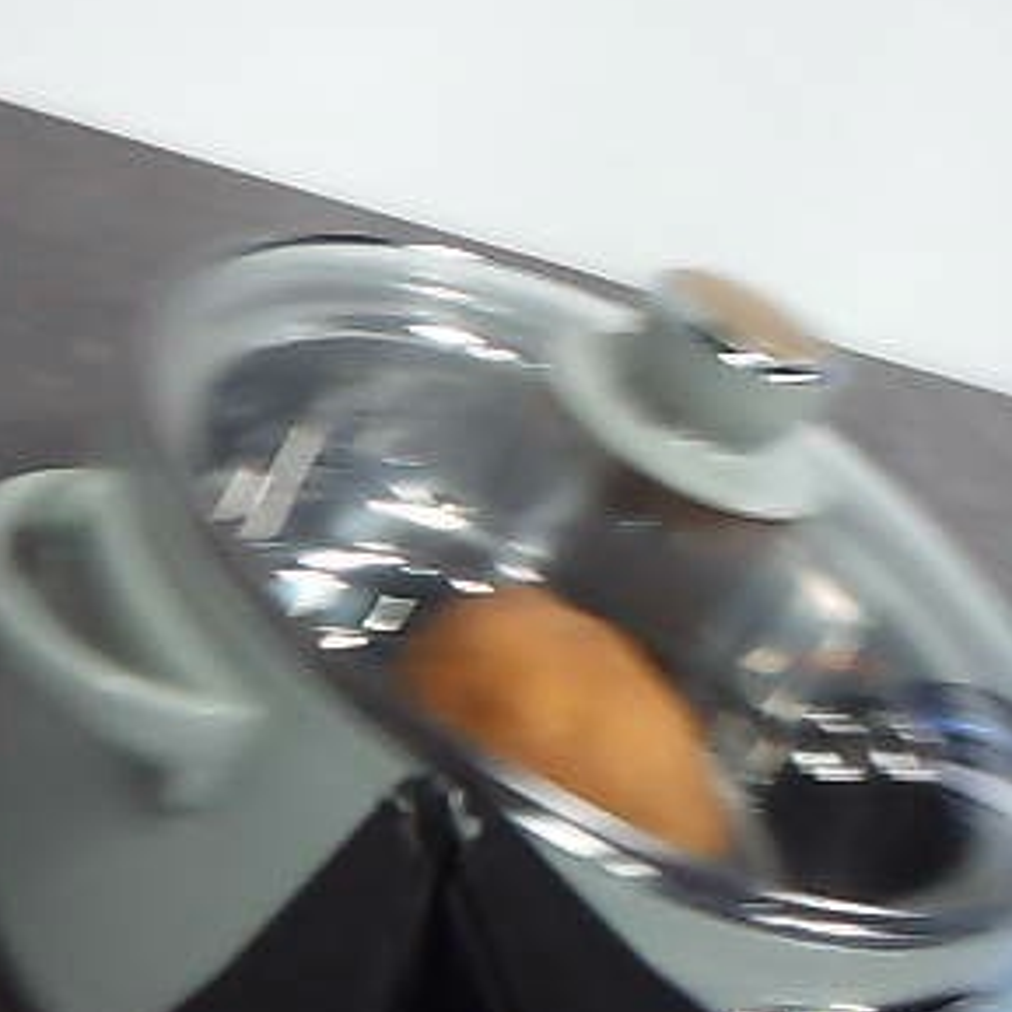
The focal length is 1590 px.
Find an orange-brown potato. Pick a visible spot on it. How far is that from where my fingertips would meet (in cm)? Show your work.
Where the fingertips would meet: pixel (435, 827), depth ~ 13.3 cm
Orange-brown potato: pixel (569, 709), depth ~ 35.9 cm
Forward = object depth - fingertip depth = 35.9 - 13.3 = 22.6 cm
Right of the fingertips ~ 3.0 cm
Down from the fingertips ~ 1.9 cm
Distance = sqrt(forward**2 + right**2 + down**2) = sqrt(22.6**2 + 3.0**2 + 1.9**2) = 22.9 cm
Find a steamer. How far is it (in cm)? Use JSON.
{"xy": [134, 824], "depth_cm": 29.5}
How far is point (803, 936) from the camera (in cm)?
27.4
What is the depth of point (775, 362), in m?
0.325
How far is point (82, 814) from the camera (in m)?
0.307
